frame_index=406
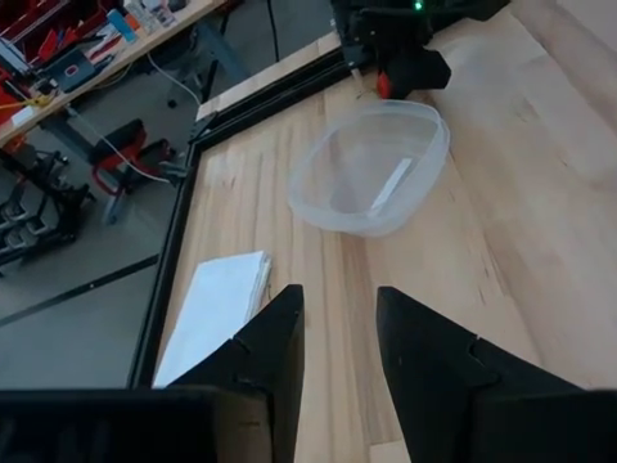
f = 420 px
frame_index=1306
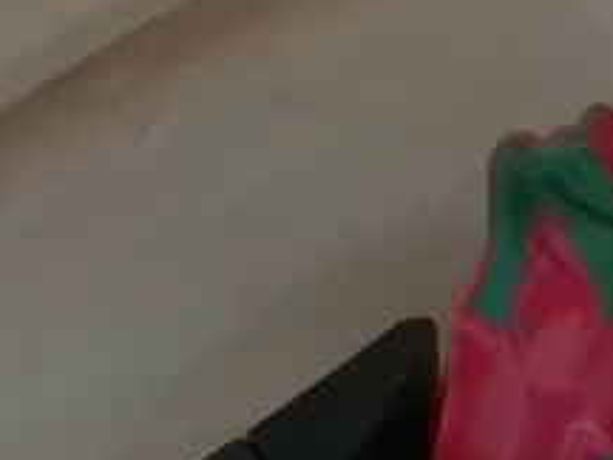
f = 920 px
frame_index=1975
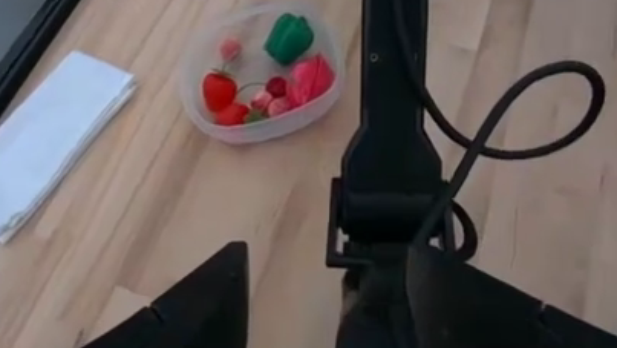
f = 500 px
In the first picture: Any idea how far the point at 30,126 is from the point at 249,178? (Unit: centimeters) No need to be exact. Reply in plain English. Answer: Looks like 214cm.
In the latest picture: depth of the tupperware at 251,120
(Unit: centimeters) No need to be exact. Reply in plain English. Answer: Estimated at 50cm.
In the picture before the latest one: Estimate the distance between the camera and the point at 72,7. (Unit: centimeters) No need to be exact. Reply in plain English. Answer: It's 13cm away.
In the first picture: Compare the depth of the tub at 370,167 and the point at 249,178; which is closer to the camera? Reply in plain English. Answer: The tub at 370,167 sits closer.
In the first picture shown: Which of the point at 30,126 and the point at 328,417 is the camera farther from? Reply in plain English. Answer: The point at 30,126, by depth.
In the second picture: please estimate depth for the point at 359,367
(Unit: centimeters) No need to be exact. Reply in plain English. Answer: Looks like 9cm.
